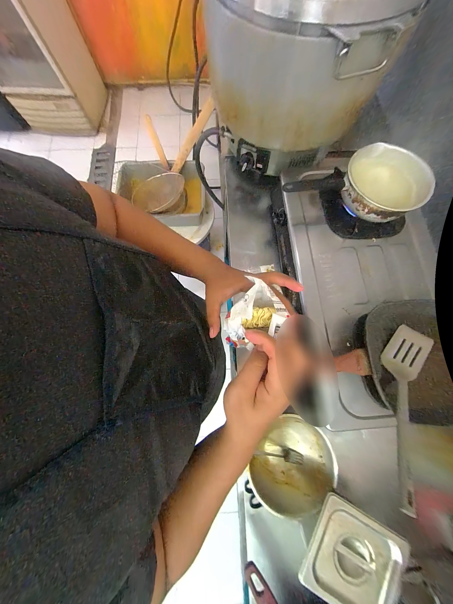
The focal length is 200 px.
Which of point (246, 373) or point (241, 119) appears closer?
point (246, 373)

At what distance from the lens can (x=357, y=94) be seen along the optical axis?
16.09 inches

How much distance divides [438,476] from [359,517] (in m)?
0.313

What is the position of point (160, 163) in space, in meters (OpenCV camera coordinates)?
(-0.364, -0.767, 1.088)

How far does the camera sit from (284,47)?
1.204 feet

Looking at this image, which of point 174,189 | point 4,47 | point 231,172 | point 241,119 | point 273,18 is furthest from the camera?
point 4,47

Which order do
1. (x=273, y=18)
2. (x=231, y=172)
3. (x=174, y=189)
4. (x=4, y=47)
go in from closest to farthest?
(x=273, y=18), (x=231, y=172), (x=174, y=189), (x=4, y=47)

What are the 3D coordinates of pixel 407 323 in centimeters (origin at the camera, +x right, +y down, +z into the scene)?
(39.1, 4.6, 42.4)

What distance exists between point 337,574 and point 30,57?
3137mm

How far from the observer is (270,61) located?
0.406 meters

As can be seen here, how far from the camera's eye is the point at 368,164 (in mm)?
488

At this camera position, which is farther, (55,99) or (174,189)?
(55,99)

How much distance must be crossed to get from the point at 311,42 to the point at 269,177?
13.42 inches

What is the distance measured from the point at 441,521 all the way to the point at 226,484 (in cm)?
63.6

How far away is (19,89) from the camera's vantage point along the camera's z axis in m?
1.655

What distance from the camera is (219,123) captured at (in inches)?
25.10

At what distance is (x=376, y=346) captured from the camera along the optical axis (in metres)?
0.439

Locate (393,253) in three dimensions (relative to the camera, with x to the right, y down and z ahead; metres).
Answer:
(0.425, -0.123, 0.501)

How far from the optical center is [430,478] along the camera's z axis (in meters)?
0.535

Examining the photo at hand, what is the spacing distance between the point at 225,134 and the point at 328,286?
0.593 m

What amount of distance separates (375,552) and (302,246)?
0.658 m

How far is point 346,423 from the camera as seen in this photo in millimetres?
429

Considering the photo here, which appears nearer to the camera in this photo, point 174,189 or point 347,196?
point 347,196
